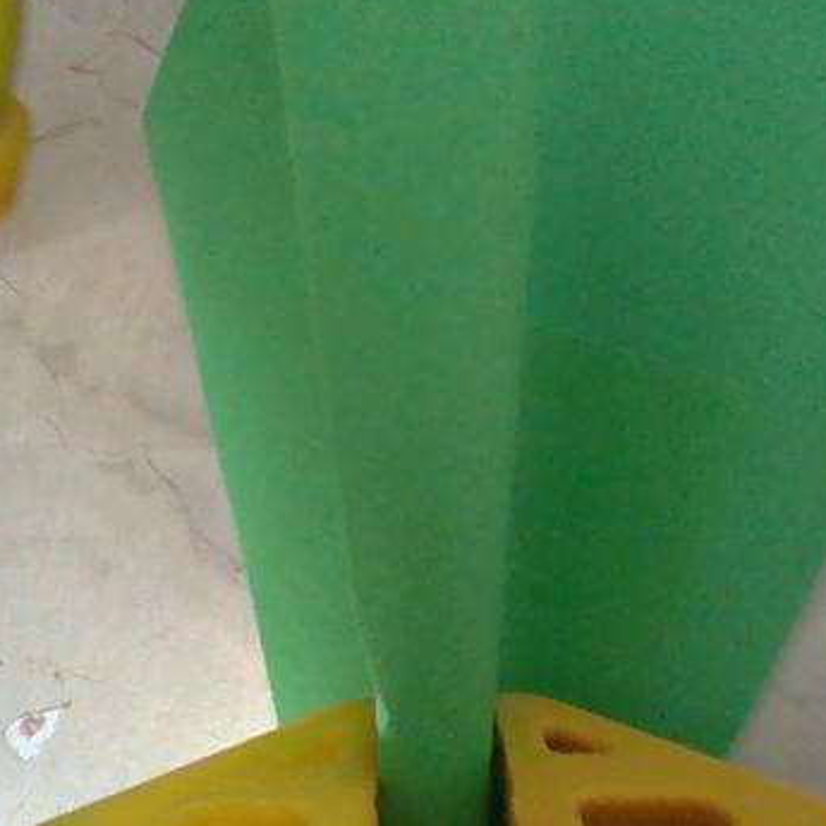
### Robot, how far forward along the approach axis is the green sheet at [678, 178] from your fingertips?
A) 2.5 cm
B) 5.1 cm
A) 2.5 cm

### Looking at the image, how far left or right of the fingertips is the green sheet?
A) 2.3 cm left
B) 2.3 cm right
B) 2.3 cm right

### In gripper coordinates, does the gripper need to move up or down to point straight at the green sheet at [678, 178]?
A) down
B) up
B) up

